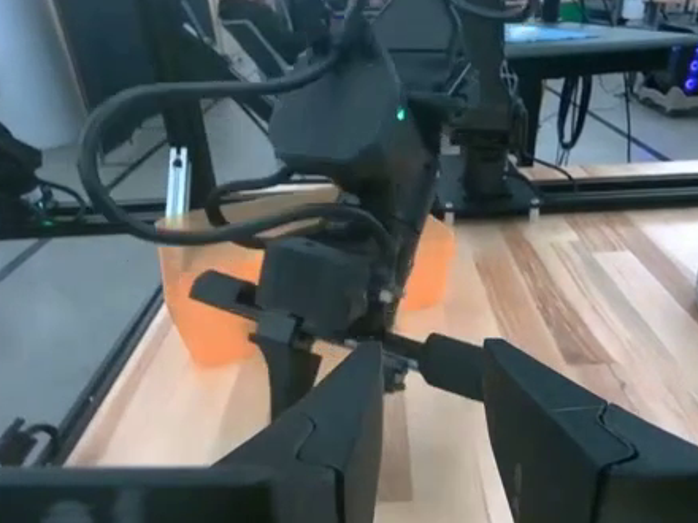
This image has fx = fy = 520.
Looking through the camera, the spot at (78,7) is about 3.48 m away.
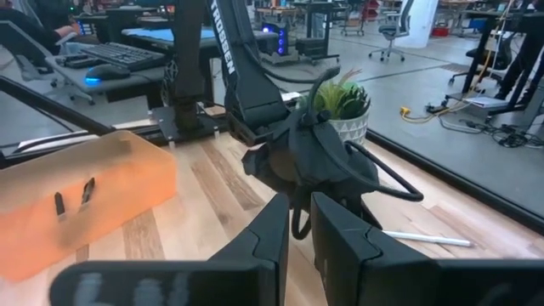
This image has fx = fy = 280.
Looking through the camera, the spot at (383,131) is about 2.60 m away.
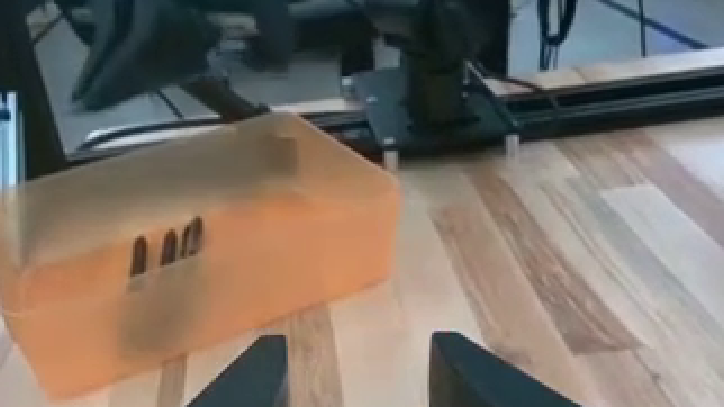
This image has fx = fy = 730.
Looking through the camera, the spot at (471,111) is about 0.67 m away.
